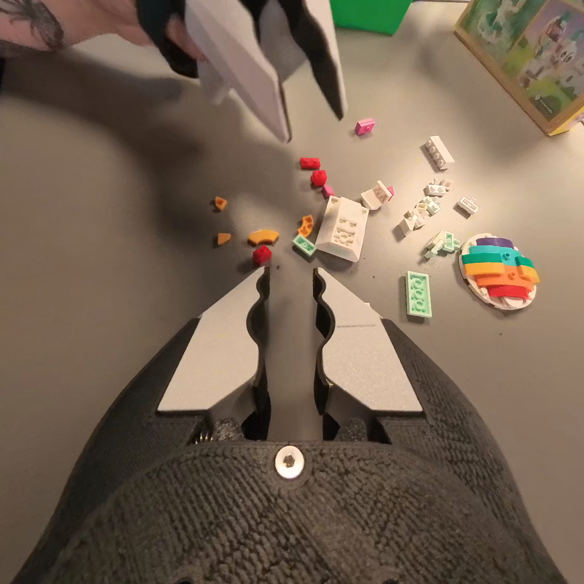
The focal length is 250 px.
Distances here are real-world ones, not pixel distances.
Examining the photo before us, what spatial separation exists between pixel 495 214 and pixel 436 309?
0.396 feet

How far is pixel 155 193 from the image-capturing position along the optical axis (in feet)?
0.56

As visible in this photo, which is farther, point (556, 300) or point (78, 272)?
point (556, 300)

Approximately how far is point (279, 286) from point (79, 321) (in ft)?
0.38

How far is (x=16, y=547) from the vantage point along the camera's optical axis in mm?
102

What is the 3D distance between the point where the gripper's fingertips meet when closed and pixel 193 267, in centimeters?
6.3

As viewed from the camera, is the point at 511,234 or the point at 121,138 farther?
the point at 511,234

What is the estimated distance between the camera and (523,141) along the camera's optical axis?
264mm

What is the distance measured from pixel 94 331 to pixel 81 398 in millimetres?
34

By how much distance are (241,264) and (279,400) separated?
87mm

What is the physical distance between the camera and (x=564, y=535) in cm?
13.7

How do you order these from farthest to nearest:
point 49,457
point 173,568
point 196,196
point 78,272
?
point 196,196
point 78,272
point 49,457
point 173,568

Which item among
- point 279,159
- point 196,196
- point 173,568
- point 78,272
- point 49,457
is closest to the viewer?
point 173,568

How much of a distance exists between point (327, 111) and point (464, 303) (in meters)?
0.21

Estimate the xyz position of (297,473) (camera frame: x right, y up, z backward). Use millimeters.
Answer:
(1, -38, -51)

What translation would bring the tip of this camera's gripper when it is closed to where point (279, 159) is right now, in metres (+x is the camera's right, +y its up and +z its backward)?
(-0.009, 0.094, -0.047)

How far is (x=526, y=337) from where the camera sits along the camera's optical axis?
17.9cm

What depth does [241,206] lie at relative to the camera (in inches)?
7.05

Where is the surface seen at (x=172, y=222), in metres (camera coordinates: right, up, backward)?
(-0.081, 0.047, -0.166)

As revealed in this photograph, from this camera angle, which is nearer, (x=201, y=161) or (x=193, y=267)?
(x=193, y=267)

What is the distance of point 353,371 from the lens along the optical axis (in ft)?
0.24

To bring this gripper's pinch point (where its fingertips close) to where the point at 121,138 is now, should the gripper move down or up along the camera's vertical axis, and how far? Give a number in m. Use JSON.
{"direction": "up", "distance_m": 0.101}

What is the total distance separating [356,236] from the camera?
0.17 metres

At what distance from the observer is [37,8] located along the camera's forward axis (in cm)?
16.4

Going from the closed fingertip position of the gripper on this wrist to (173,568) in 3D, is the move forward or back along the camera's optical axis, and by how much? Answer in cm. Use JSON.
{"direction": "back", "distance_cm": 11.5}

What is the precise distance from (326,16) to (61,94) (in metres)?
0.20

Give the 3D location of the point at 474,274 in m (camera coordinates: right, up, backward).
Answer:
(0.137, 0.013, -0.183)
